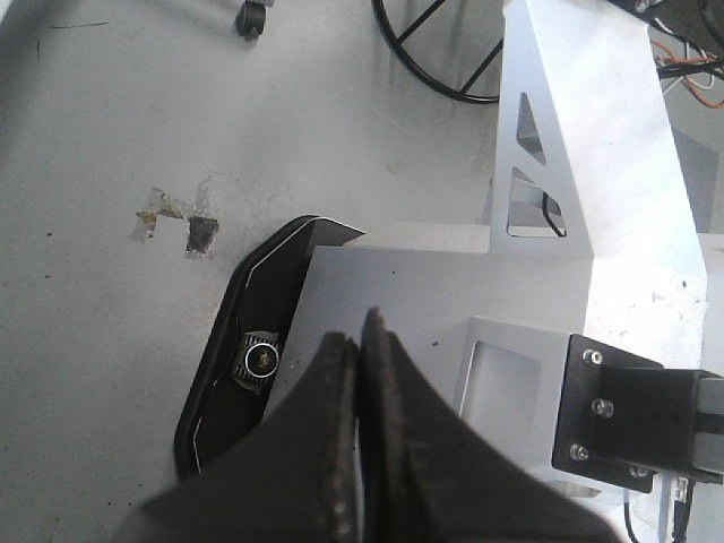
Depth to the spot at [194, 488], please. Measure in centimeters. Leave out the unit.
6.1
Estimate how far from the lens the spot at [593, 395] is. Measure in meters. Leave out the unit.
0.300
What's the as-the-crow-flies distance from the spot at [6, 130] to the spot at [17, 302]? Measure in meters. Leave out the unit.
0.275
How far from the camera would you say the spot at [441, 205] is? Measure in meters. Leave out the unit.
1.168
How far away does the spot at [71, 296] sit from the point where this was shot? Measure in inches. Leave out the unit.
34.8
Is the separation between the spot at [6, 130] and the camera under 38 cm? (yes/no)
no
